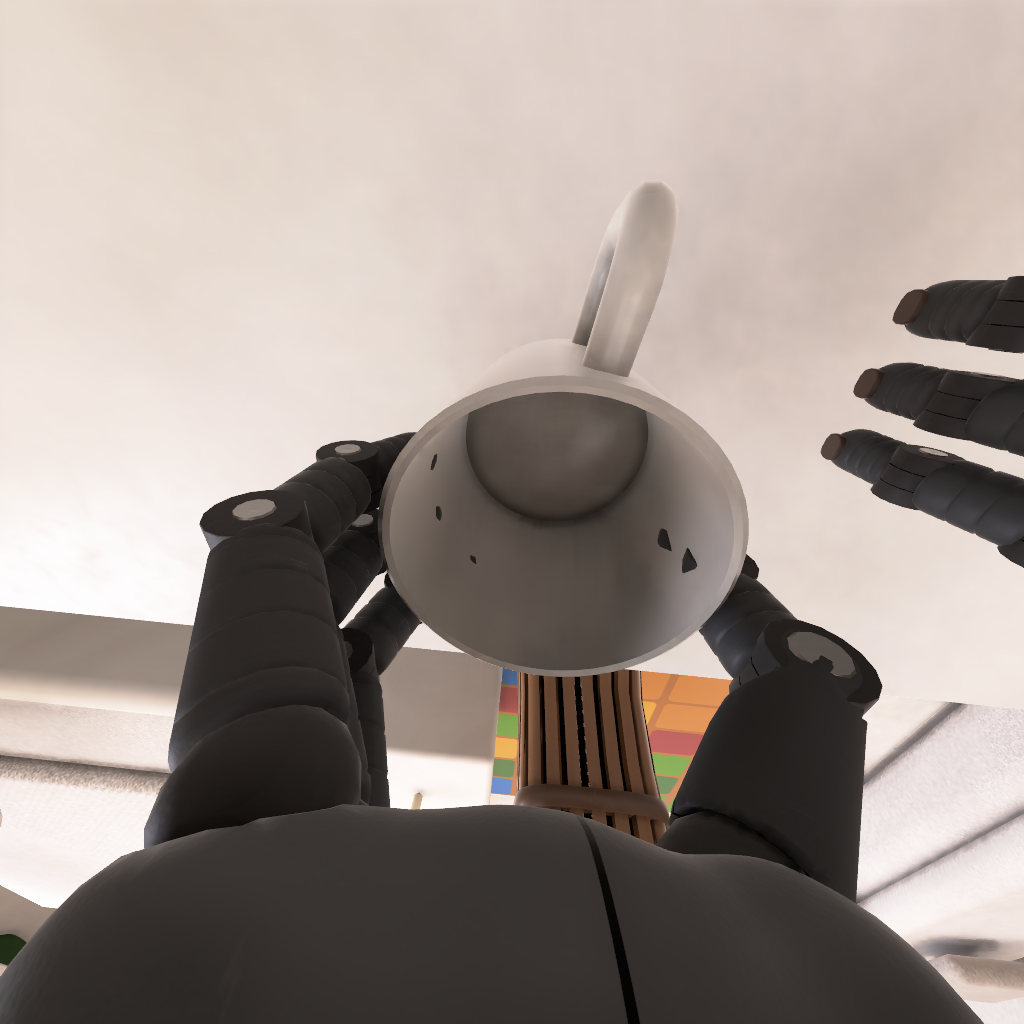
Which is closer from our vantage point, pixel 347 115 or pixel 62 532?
pixel 347 115

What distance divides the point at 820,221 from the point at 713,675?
1.240 feet

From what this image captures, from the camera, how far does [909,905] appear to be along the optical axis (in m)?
1.55

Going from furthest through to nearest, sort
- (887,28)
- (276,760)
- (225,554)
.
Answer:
(887,28), (225,554), (276,760)

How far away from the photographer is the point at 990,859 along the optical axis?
1312 millimetres

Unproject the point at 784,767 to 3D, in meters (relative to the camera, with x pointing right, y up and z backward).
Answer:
(0.043, -0.040, -0.058)

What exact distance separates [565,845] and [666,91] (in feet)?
0.90

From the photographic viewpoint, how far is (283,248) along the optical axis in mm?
216

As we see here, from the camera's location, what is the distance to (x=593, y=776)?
0.64m

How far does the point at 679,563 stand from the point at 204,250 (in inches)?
12.04

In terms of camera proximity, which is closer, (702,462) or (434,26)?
(702,462)

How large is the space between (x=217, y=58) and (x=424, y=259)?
0.395 ft

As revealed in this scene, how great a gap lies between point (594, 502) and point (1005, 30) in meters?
0.26

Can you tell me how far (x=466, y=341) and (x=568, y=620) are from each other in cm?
18.6

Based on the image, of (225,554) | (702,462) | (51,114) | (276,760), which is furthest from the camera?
(51,114)

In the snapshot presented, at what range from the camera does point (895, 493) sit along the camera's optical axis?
119 millimetres

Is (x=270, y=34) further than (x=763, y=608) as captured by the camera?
Yes

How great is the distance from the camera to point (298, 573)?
2.38 inches

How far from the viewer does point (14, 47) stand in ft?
0.59

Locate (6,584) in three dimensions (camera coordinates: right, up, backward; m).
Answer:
(-0.519, -0.074, -0.382)

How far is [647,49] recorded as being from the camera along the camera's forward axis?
16.8 cm

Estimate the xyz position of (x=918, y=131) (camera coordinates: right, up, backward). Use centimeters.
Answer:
(19.2, 18.0, -17.6)

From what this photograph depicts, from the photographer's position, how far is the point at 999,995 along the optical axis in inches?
59.54
